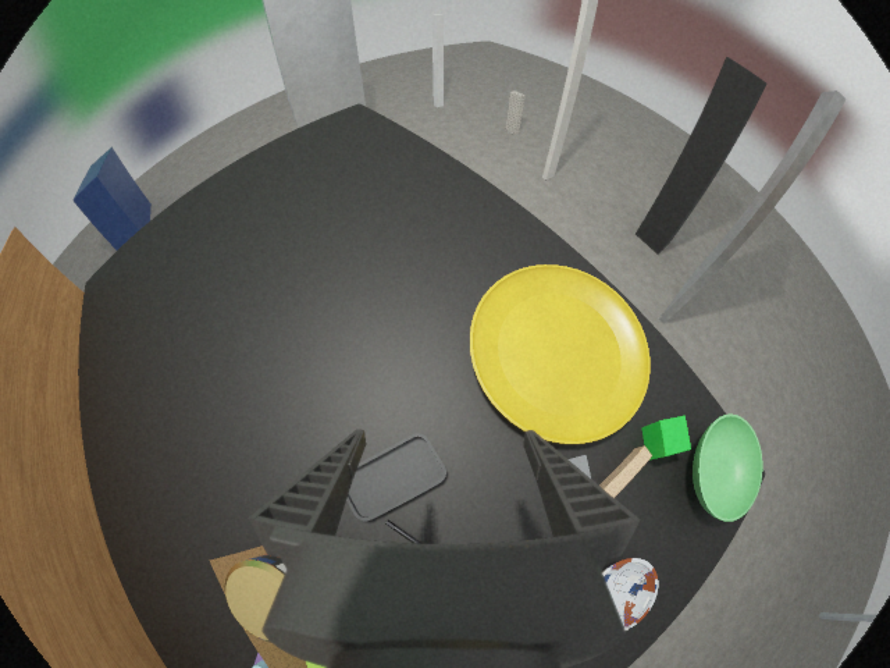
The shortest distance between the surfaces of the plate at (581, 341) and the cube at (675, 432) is 23 millimeters.
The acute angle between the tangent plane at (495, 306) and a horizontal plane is 25°.
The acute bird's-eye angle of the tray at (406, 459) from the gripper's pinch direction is 31°.
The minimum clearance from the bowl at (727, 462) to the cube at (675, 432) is 15 millimeters.
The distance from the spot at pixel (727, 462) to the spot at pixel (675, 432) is 135 millimeters.
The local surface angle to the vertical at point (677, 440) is 90°.
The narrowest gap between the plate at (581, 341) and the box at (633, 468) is 33 millimeters.
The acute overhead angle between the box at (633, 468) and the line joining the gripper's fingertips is 35°.
